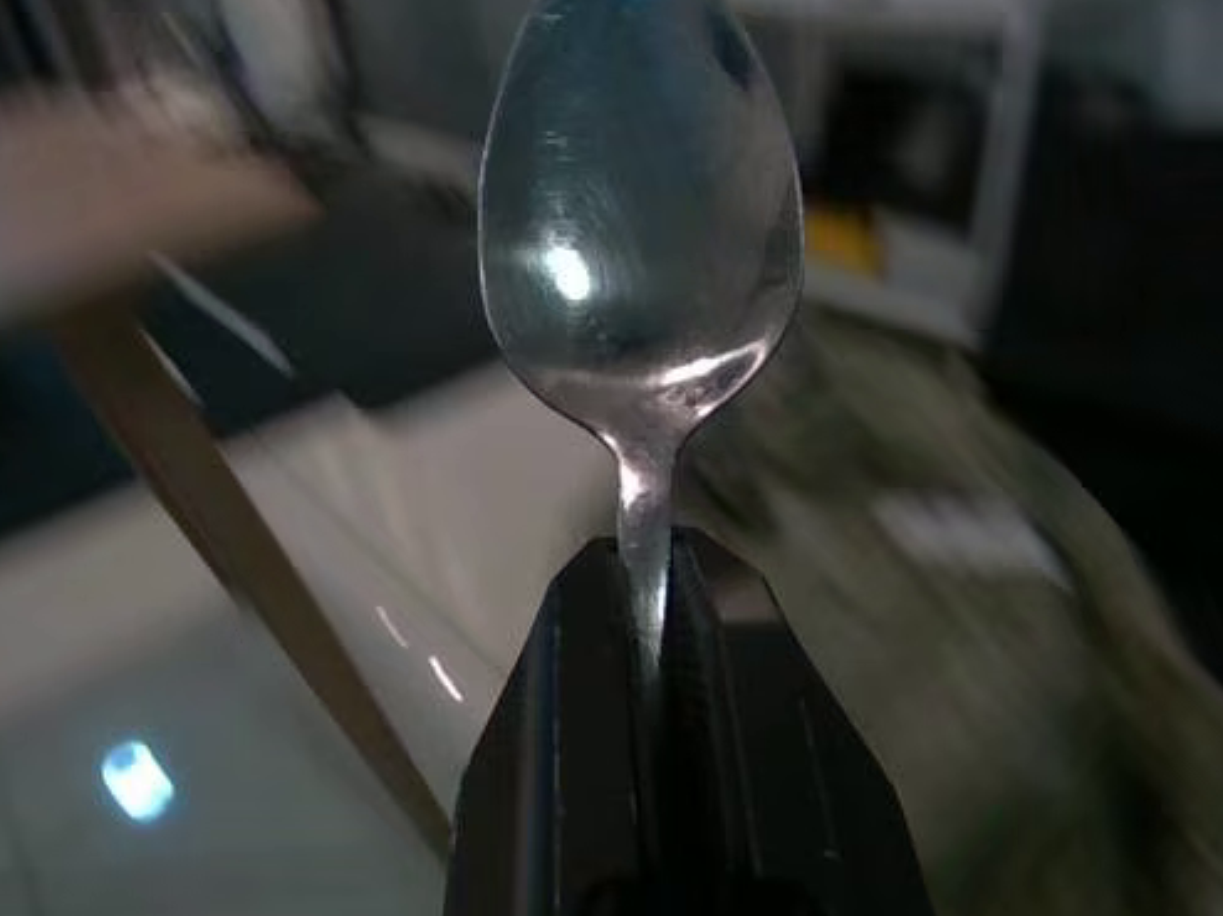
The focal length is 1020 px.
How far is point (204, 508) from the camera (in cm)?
79.8
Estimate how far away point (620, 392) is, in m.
0.12
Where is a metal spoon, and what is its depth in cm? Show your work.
Pixel: (642, 177)
Opposite edges: (486, 310), (793, 310)
Apparent size = 793 − 486 = 307 px
Physical size ≈ 3.8 cm
Distance from the camera = focal length × physical size ÷ apparent size = 1020 × 3.8 ÷ 307 = 12.6 cm
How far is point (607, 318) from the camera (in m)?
0.12
